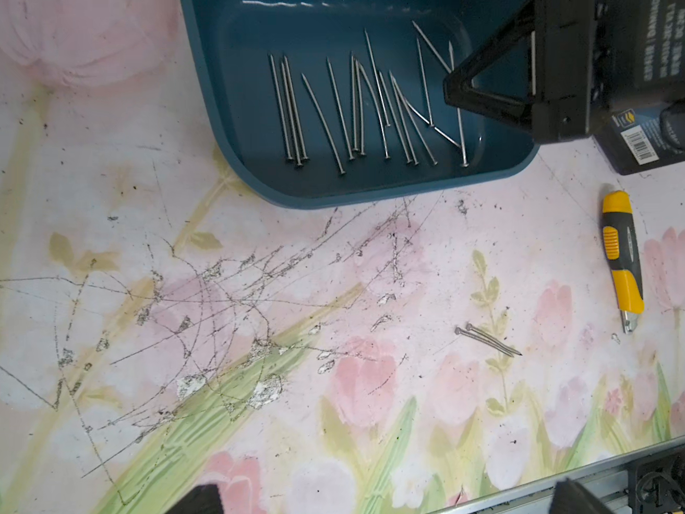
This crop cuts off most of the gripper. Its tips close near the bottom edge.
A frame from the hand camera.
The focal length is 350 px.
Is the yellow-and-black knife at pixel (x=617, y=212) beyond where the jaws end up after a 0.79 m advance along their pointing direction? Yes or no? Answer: No.
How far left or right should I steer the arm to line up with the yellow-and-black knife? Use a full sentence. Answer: With respect to the gripper tips, the lateral displacement of the yellow-and-black knife is 0.251 m right.
